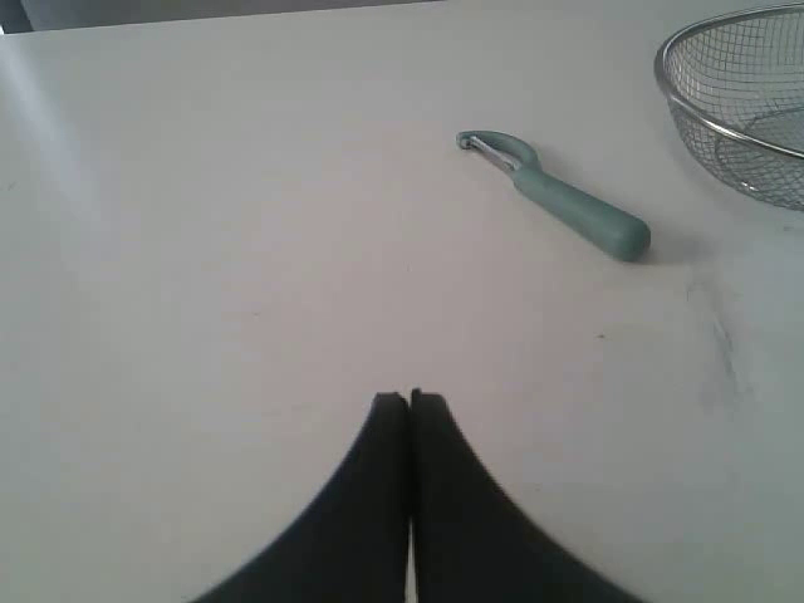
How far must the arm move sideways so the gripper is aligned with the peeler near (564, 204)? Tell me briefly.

Probably 96 mm to the right.

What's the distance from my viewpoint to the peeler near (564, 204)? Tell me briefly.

The camera is 367 mm from the peeler near (564, 204).

